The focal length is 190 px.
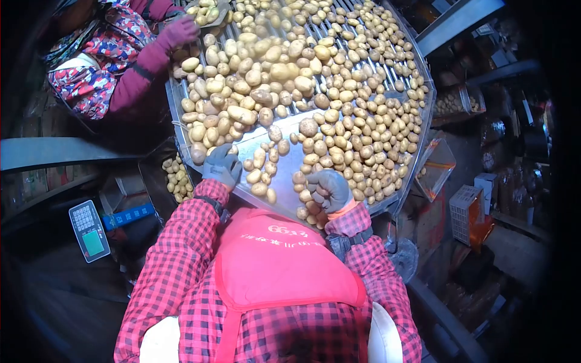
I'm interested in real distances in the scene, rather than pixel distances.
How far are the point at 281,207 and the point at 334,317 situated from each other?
1.526ft

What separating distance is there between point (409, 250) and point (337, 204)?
1275 mm

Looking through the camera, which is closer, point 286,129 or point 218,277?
point 218,277

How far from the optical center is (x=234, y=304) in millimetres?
182

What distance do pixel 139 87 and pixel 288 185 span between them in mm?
576

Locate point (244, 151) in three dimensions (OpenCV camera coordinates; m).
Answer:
(-0.113, -0.090, 0.587)

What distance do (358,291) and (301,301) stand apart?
10.8cm

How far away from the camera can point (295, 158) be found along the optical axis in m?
0.594

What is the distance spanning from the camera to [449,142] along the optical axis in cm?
120.8

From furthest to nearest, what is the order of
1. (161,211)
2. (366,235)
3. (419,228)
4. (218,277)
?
1. (419,228)
2. (161,211)
3. (366,235)
4. (218,277)

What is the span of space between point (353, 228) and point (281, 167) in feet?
1.021

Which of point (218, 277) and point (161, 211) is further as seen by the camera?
point (161, 211)

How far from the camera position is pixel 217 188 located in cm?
48.1

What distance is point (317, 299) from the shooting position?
179 millimetres

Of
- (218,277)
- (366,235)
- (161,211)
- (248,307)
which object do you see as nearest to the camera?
(248,307)

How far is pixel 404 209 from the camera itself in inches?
50.88

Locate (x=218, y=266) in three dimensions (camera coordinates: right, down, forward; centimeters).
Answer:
(-9.4, 13.1, 25.0)

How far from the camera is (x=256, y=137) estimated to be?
1.923 ft

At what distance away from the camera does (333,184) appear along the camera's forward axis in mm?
374

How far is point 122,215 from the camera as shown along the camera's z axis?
2.187ft

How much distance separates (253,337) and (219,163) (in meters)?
0.445

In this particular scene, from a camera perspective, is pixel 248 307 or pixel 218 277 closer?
pixel 248 307

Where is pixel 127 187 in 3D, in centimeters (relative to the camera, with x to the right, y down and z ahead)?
(-89.1, 4.8, 82.1)
